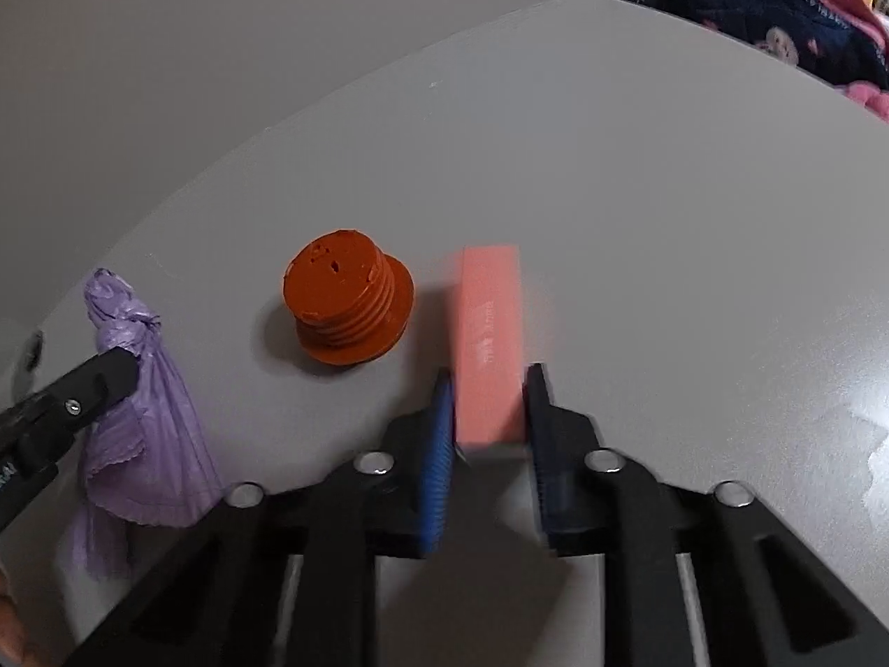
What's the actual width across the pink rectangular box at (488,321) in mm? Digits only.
20
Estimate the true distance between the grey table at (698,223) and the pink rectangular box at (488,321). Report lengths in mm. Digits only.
96
